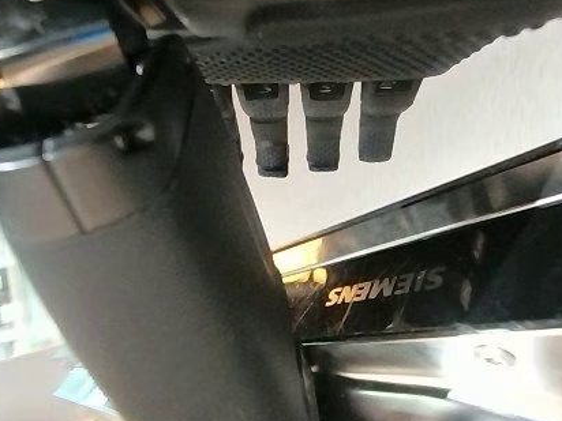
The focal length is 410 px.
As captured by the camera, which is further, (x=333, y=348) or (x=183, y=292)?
(x=333, y=348)

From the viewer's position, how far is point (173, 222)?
0.062 meters

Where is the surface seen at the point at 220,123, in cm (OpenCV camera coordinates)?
(-1.0, -1.5, 7.0)

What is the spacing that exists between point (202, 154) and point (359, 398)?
6.9 centimetres

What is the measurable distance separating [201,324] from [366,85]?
9.6 centimetres

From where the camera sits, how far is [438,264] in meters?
0.093

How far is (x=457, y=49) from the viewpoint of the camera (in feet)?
0.240

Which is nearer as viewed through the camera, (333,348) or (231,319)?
(231,319)

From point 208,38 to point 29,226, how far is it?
40 mm

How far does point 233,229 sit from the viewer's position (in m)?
0.069

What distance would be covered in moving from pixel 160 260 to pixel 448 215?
7.5 cm

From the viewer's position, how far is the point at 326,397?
0.100 m

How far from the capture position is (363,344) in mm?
91

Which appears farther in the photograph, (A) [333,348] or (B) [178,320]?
(A) [333,348]

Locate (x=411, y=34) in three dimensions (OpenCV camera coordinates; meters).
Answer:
(0.021, -0.028, 0.068)

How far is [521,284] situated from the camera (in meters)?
0.075

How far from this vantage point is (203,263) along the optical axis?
66mm

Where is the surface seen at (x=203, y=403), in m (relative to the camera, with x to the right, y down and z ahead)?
(-0.015, 0.038, 0.077)

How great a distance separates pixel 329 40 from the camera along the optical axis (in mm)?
70

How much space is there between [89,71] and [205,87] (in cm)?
1.7
